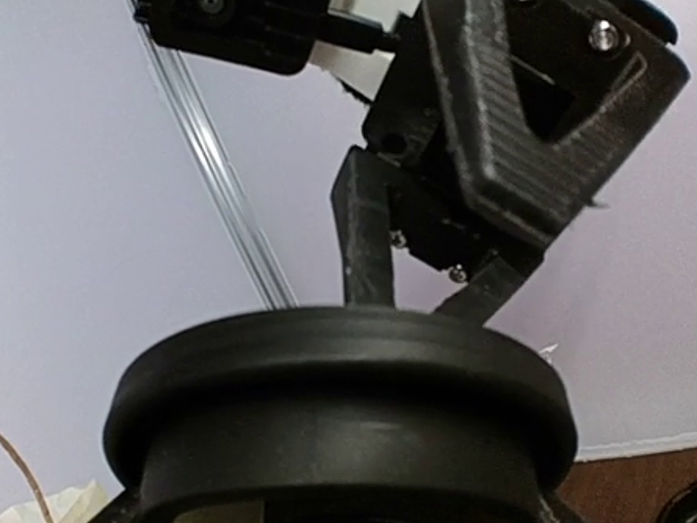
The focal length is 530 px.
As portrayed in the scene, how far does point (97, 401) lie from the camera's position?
57.4cm

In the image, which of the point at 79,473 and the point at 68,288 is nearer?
the point at 79,473

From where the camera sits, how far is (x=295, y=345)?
0.06m

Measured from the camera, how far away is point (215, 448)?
0.06 meters

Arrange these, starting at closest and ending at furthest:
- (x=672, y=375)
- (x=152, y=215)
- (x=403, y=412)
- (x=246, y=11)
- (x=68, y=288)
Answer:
(x=403, y=412) → (x=246, y=11) → (x=672, y=375) → (x=68, y=288) → (x=152, y=215)

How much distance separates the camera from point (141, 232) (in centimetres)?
68.6

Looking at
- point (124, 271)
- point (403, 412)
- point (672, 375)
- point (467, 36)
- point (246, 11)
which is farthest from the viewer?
point (124, 271)

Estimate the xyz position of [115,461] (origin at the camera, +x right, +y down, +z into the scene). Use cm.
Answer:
(-3.8, 3.3, 7.7)

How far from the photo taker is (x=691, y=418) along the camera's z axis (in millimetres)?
505

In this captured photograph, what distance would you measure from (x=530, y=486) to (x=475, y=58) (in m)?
0.07

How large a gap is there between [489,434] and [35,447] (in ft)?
1.99

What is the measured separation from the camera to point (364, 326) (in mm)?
63

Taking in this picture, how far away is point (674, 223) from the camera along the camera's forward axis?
45.6 centimetres

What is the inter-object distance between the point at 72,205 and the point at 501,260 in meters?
0.63

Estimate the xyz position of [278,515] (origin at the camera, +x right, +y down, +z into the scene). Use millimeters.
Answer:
(-10, 36, 68)

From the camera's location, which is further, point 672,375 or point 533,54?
point 672,375

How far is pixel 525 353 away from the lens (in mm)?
69

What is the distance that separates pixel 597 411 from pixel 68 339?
646mm

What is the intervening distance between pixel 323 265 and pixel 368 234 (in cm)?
62.5

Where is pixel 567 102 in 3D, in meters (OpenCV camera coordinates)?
(0.051, -0.036, 0.110)

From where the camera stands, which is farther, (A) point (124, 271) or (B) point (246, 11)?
(A) point (124, 271)

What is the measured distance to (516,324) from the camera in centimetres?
60.3

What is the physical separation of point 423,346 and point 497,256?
86mm
